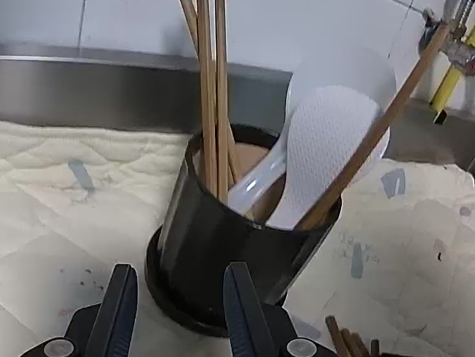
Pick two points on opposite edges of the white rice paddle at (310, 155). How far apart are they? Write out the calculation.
Actual size: about 4.1 cm
Endpoints: (287, 139), (338, 174)
Size in the image = sqrt((338 - 287)^2 + (174 - 139)^2) = 62 px
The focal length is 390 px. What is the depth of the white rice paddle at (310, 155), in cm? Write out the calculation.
Depth = focal length * actual size / size in the image = 390 * 4.1 / 62 = 25.8 cm
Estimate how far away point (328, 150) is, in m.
0.240
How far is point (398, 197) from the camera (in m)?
0.432
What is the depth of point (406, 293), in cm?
32.7
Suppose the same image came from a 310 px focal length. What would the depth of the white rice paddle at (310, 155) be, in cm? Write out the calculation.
Depth = focal length * actual size / size in the image = 310 * 4.1 / 62 = 20.5 cm
